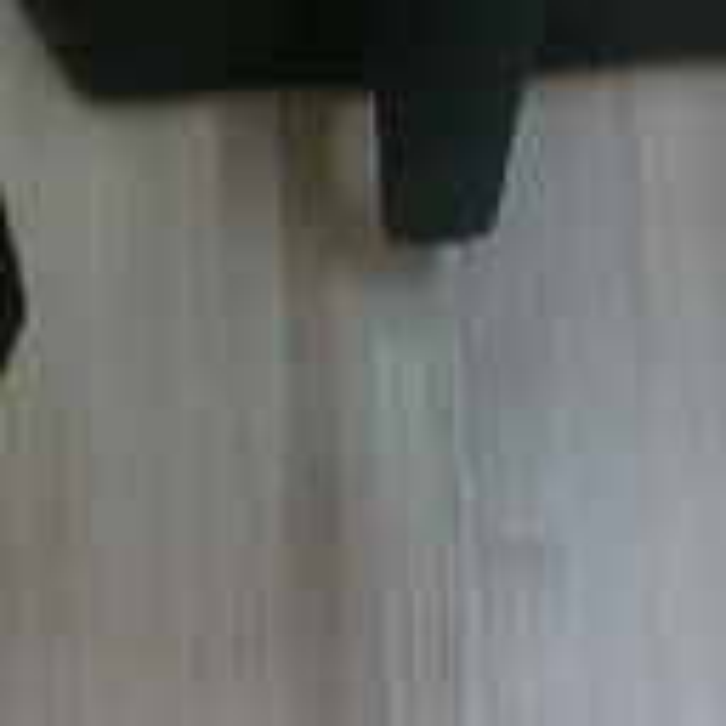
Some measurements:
Measured in 3D, the distance from the spot at (19, 201) to the spot at (263, 689) is sixteen centimetres.
Seen from the camera, the handle at (450, 127) lies at a depth of seventeen centimetres.
The scene depth at the spot at (150, 286) is twenty-six centimetres.
